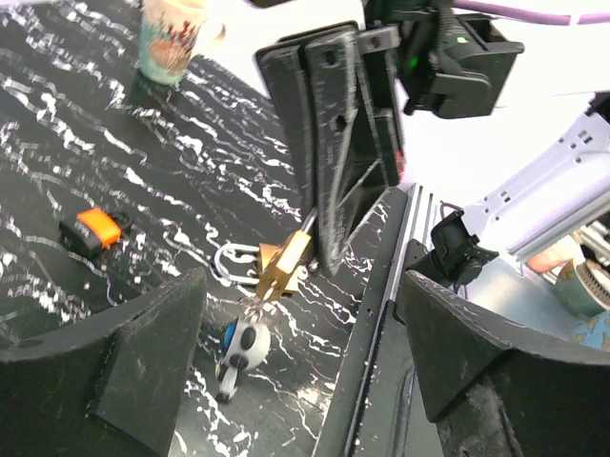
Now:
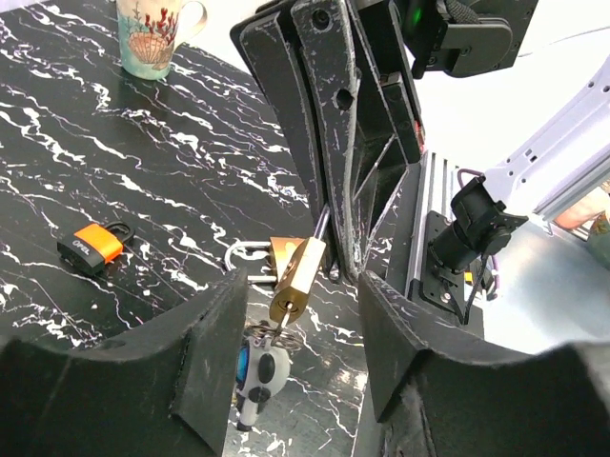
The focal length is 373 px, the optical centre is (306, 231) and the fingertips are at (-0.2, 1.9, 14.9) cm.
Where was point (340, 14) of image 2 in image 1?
[346, 56]
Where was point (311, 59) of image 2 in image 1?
[317, 87]
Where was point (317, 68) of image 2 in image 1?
[322, 95]
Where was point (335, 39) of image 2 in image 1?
[339, 75]
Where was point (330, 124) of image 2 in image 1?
[325, 142]
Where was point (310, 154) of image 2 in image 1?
[306, 164]
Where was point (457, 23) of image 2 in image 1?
[444, 73]
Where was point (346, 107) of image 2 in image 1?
[341, 130]
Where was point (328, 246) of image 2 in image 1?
[312, 241]
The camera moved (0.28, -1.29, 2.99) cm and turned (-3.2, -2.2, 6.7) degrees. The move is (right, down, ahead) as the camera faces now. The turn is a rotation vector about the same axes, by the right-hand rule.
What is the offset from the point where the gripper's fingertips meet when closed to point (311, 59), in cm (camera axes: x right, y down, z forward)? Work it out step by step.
Match in image 1: (317, 87)
Lens distortion: small
Without the rotation = (317, 87) rotated by (3.2, 2.2, -6.7) degrees = (313, 61)
Parallax in x = 313 − 311 = 2 px, too small to triangulate
Depth ≈ 15.7 cm
Right of the camera = (x − centre x) × depth ÷ focal length = (311 − 306) × 15.7 ÷ 373 = 0.2 cm
Down from the camera = (y − centre y) × depth ÷ focal length = (59 − 231) × 15.7 ÷ 373 = -7.2 cm
Offset = (right, down, depth) − fingertips = (0.2, -7.2, 15.7) − (-0.2, 1.9, 14.9) = (0.4, -9.1, 0.8) cm
Between the fingers? no
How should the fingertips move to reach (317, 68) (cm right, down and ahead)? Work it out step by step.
Match in image 1: (322, 95)
Lens distortion: small
Without the rotation = (322, 95) rotated by (3.2, 2.2, -6.7) degrees = (319, 69)
Parallax in x = 319 − 317 = 2 px, too small to triangulate
Depth ≈ 15.7 cm
Right of the camera = (x − centre x) × depth ÷ focal length = (317 − 306) × 15.7 ÷ 373 = 0.5 cm
Down from the camera = (y − centre y) × depth ÷ focal length = (68 − 231) × 15.7 ÷ 373 = -6.9 cm
Offset = (right, down, depth) − fingertips = (0.5, -6.9, 15.7) − (-0.2, 1.9, 14.9) = (0.7, -8.8, 0.8) cm
Between the fingers? no
